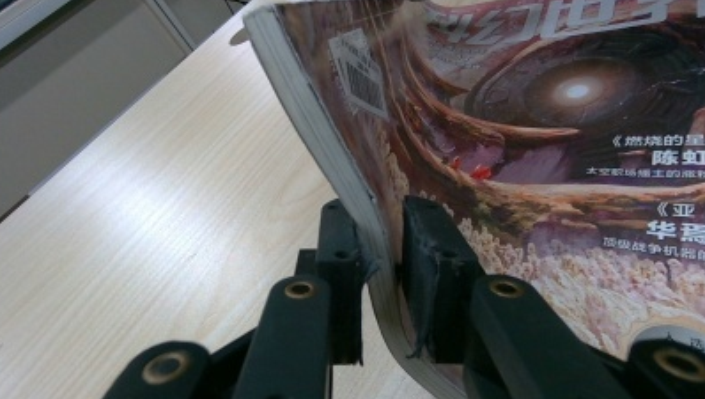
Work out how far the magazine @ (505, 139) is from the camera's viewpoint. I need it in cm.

19.2 centimetres

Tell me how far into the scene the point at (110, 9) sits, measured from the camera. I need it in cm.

145.9 centimetres

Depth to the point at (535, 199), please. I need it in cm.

16.5 centimetres

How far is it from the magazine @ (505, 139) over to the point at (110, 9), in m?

1.761 metres

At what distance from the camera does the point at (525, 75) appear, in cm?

21.6 centimetres

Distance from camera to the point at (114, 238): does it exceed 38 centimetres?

no

